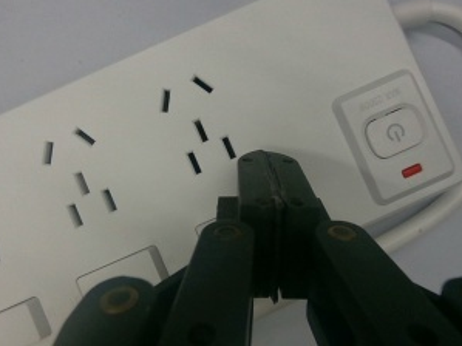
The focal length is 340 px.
If the photo is trimmed a little at a time from the bottom, which of the power button near (394, 132) or the power strip gets cut off first?

the power strip

In a horizontally flipped copy of this photo, which side would the power strip be on compared with the power button near (394, 132), right or left?

right

Which direction, as seen by the camera, would carry the power button near (394, 132) away from the power strip rather than toward it: left or right?

right

